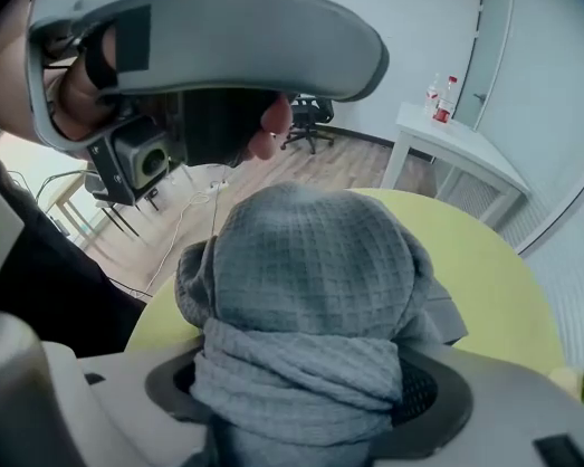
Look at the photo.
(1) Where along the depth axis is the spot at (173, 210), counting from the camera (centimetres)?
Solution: Roughly 143.8 cm.
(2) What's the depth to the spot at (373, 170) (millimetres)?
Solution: Roughly 1653 mm.
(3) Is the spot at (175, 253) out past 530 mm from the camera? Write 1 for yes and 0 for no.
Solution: 1
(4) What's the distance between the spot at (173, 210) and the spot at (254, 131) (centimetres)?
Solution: Roughly 175.0 cm.
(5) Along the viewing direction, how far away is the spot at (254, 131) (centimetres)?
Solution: Roughly 8.9 cm.
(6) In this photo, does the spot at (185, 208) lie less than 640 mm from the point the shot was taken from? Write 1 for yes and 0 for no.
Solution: 0
